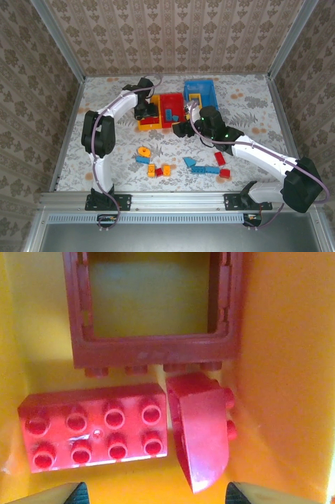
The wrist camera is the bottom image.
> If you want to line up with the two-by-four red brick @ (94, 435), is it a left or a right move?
left
